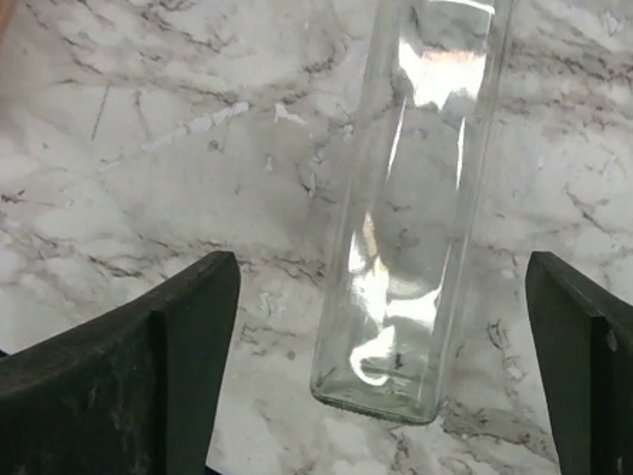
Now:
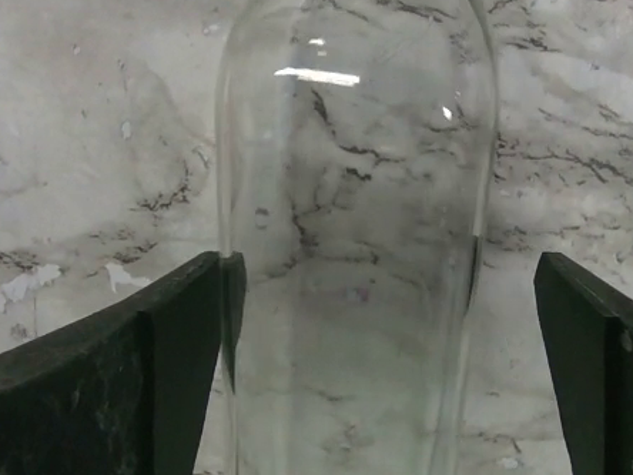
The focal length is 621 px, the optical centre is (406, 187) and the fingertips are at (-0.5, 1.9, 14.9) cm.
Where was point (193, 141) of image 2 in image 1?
[341, 34]
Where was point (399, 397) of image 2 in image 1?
[438, 210]
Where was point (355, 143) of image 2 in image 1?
[431, 40]
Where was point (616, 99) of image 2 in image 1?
[580, 24]
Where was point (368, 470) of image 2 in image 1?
[411, 264]
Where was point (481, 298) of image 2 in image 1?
[495, 144]
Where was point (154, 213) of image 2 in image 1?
[311, 74]
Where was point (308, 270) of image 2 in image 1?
[393, 114]
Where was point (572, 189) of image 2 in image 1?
[555, 76]
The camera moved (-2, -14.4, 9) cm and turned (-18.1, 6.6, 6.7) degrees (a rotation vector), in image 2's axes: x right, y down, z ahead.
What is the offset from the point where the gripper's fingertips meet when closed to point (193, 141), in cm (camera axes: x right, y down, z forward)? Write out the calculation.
Match in image 1: (341, 34)
Lens distortion: small
With the camera's turn undone = (341, 34) rotated by (18.1, -6.6, -6.7) degrees = (219, -191)
Disparity in y = -191 - 141 = -332 px
Pixels from centre = -191 - 187 = -378 px
Depth = (focal length × move down - pixels from centre × move ahead) / disparity = (621 × (-14.4) - (-378) × 9) / (-332) = (-8942.4 - (-3402)) / (-332) = -5540.4 / (-332) = 16.7 cm
Right of the camera = (x - centre x) × depth / focal length = (193 - 406) × 16.7 / 621 = -5.7 cm
Down from the camera = (y - centre y) × depth / focal length = (141 - 187) × 16.7 / 621 = -1.2 cm
From the fingertips = (right, down, depth) - fingertips = (-5.7, -1.2, 16.7) - (-0.5, 1.9, 14.9) = (-5.2, -3.1, 1.8) cm
Would the fingertips close on that exact spot? no
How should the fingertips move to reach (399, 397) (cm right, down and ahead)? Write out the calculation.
Match in image 1: (438, 210)
Lens distortion: small
With the camera's turn undone = (438, 210) rotated by (18.1, -6.6, -6.7) degrees = (356, 10)
Disparity in y = 10 - 397 = -387 px
Pixels from centre = 10 - 187 = -177 px
Depth = (focal length × move down - pixels from centre × move ahead) / disparity = (621 × (-14.4) - (-177) × 9) / (-387) = (-8942.4 - (-1593)) / (-387) = -7349.4 / (-387) = 19.0 cm
Right of the camera = (x - centre x) × depth / focal length = (399 - 406) × 19.0 / 621 = -0.2 cm
Down from the camera = (y - centre y) × depth / focal length = (397 - 187) × 19.0 / 621 = 6.4 cm
From the fingertips = (right, down, depth) - fingertips = (-0.2, 6.4, 19.0) - (-0.5, 1.9, 14.9) = (0.3, 4.5, 4.1) cm
Would the fingertips close on that exact spot? no
